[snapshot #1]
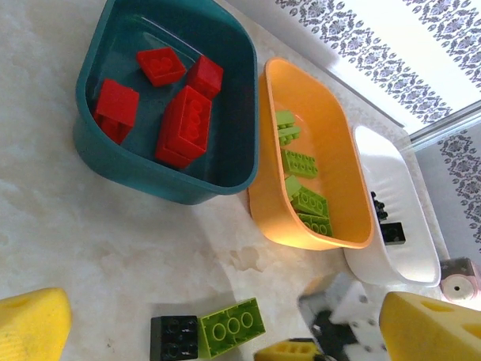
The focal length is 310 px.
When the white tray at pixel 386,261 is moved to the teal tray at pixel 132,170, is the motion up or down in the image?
up
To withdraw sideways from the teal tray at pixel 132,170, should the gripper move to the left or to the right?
right
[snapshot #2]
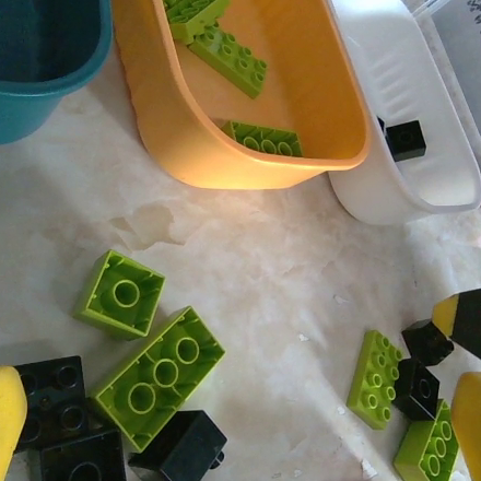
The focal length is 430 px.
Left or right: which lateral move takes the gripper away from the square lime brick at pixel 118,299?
right
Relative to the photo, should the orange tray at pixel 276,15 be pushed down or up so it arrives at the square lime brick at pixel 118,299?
down
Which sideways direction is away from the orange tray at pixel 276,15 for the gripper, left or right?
left
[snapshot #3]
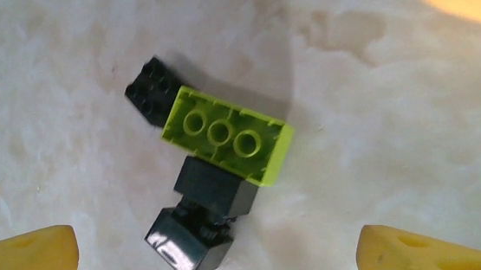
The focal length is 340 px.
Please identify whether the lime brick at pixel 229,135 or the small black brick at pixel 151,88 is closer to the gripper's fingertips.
lime brick
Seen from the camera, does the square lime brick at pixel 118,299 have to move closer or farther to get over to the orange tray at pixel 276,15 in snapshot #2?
farther
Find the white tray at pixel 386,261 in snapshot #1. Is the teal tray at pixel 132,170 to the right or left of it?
left
